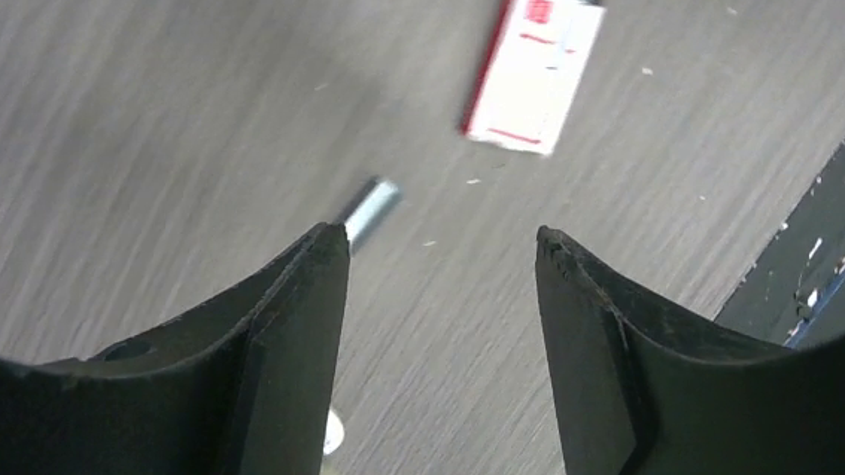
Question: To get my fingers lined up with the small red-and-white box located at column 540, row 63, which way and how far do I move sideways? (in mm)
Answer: 40 to the right

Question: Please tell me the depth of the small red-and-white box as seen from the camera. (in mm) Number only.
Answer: 241

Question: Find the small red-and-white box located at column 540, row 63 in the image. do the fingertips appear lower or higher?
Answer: lower

